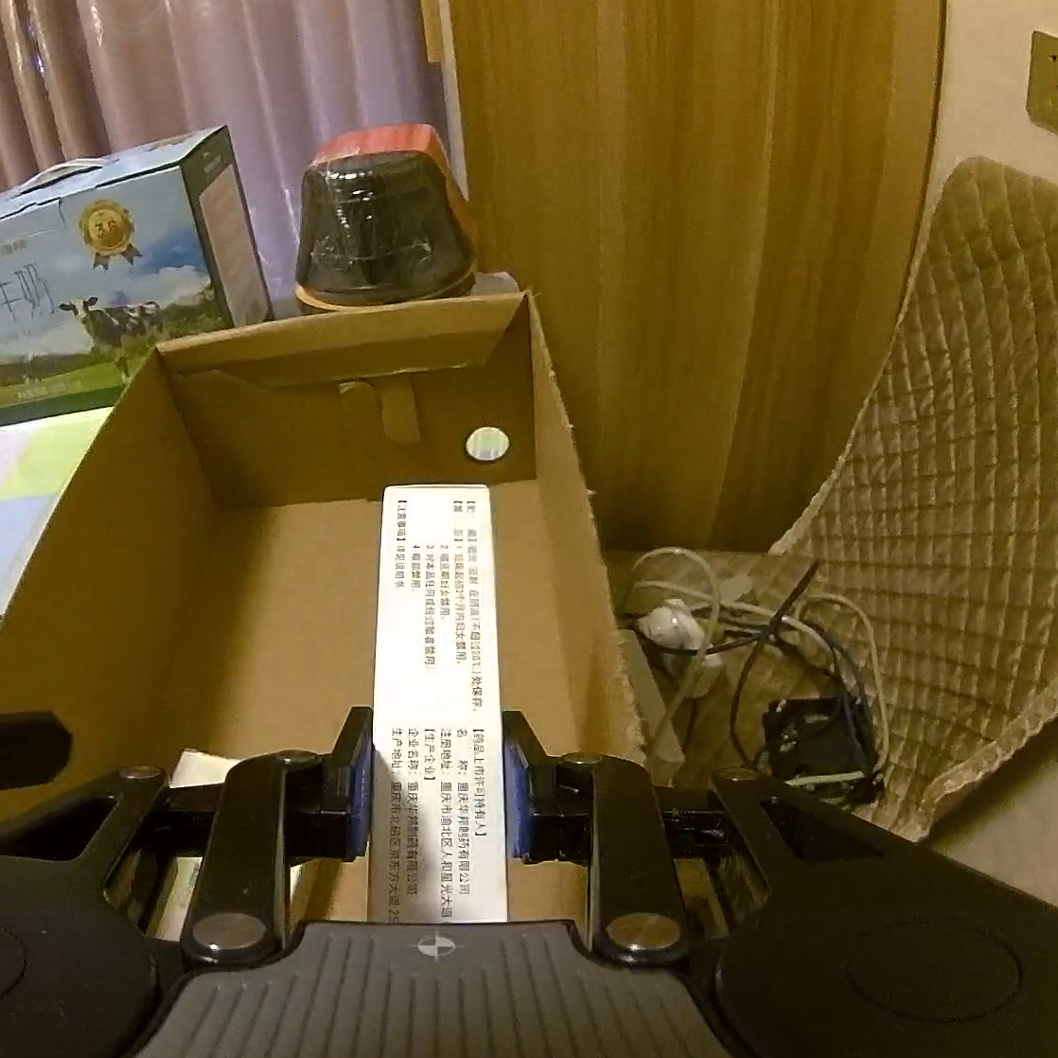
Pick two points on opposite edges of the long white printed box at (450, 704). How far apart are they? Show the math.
Real size ≈ 2.4 cm
Endpoints: (374, 704), (499, 704)
Apparent size = 499 − 374 = 125 px
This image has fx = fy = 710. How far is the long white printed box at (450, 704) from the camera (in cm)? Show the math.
Distance from the camera = focal length × real size ÷ apparent size = 710 × 2.4 ÷ 125 = 13.6 cm
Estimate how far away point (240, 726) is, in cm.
34.6
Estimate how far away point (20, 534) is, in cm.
48.1
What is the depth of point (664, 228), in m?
0.63
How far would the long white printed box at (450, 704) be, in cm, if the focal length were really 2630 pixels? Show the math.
Distance from the camera = focal length × real size ÷ apparent size = 2630 × 2.4 ÷ 125 = 50.5 cm
